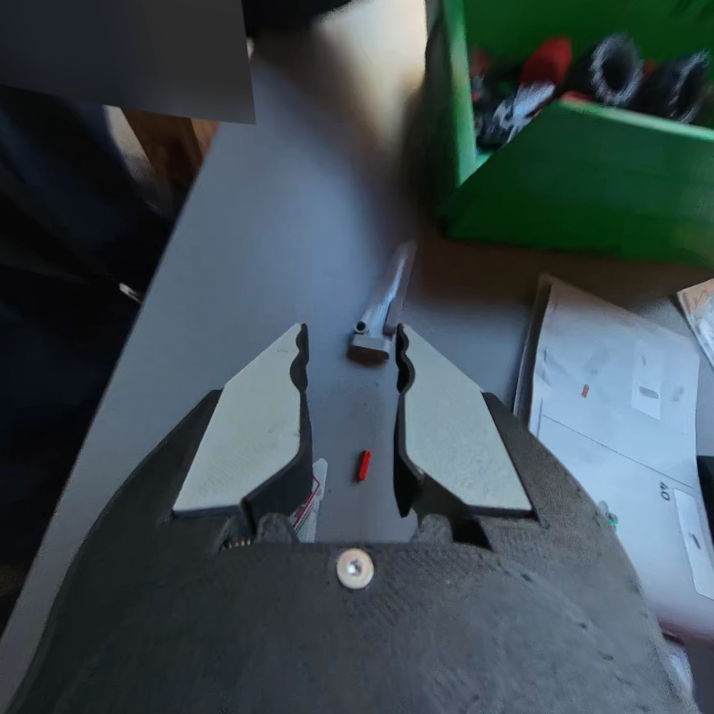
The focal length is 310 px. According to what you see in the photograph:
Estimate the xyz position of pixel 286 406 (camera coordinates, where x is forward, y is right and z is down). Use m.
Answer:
(0.088, -0.020, 0.014)

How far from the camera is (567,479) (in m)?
0.069

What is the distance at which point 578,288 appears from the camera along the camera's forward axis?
229mm

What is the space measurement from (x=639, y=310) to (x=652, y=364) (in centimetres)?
4.2

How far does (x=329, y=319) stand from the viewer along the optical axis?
0.621 ft

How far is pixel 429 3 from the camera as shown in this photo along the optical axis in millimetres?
219

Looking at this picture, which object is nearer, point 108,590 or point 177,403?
point 108,590

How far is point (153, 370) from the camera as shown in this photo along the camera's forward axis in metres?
0.164

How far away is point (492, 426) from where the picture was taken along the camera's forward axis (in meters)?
0.083

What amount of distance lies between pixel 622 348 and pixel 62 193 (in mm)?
367

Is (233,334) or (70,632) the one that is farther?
(233,334)

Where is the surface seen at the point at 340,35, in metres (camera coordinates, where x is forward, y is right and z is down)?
(0.250, -0.014, -0.260)

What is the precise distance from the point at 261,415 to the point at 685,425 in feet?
0.935

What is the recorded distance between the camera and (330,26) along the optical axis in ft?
0.820

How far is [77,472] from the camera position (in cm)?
14.7

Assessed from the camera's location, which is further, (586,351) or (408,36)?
(408,36)

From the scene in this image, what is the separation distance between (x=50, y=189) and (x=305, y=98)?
0.573 feet

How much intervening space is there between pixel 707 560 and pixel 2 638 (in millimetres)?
347

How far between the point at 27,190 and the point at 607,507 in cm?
35.0

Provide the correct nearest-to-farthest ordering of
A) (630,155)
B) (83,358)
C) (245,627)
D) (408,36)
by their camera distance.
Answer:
(245,627), (630,155), (83,358), (408,36)

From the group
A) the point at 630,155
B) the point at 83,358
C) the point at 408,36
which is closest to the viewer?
the point at 630,155

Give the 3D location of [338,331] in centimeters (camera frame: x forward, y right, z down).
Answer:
(18.8, -1.2, -1.5)

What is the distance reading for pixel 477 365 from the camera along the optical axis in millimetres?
200
